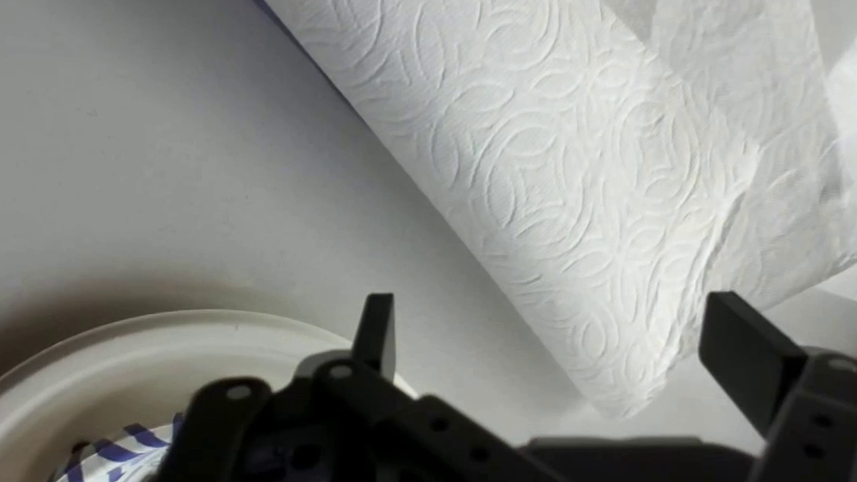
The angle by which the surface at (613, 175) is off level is 19 deg.
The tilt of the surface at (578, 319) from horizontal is 14 deg.
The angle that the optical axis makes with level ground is 71 deg.
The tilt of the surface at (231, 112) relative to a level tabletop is 0 deg.
